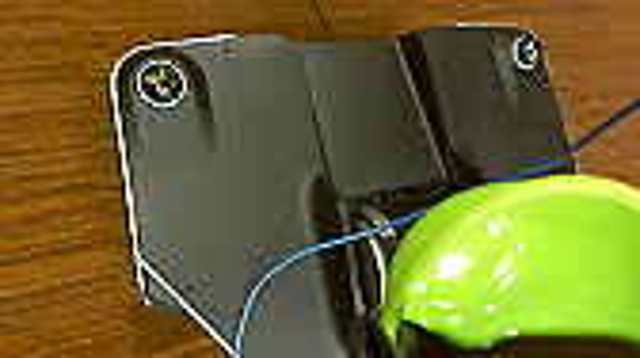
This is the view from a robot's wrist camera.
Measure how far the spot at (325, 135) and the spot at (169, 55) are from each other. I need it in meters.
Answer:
0.217
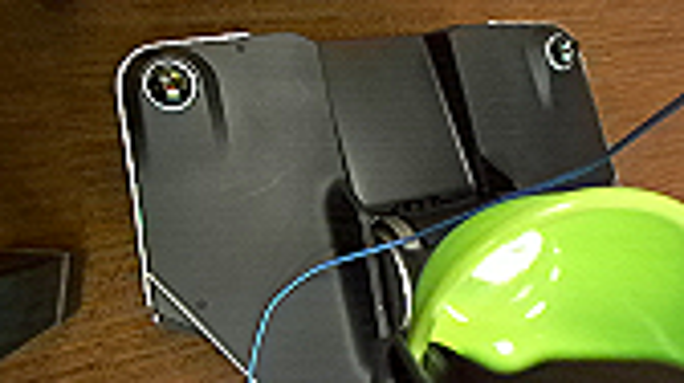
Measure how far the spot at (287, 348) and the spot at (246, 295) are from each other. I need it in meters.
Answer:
0.069
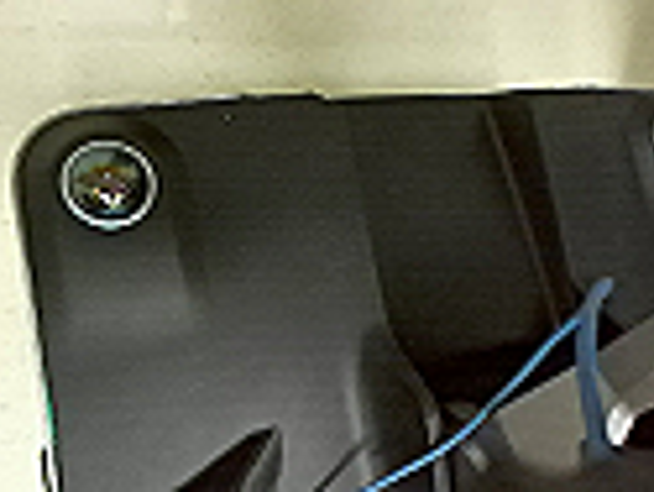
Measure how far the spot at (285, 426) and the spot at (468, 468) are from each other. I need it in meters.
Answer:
0.120
